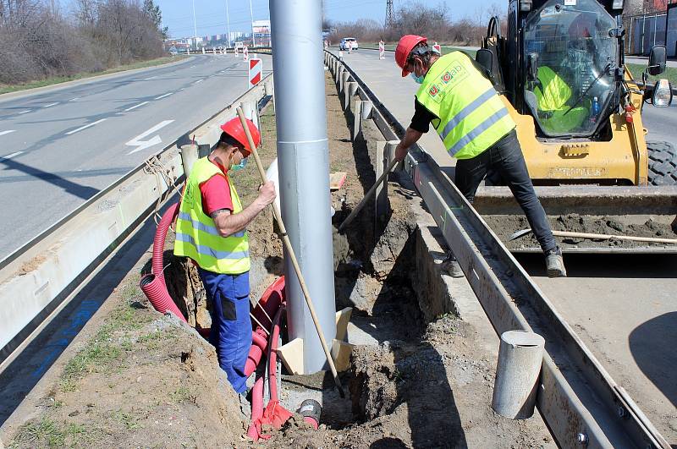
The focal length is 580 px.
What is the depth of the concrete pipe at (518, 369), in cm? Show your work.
Endpoints: (525, 331), (514, 419)
Real span ~ 33.4 cm
Span in pixels = sqrt((525 - 514)**2 + (419 - 331)**2) = 89 px
Depth = focal length * real span / span in pixels = 580 * 33.4 / 89 = 217.7 cm
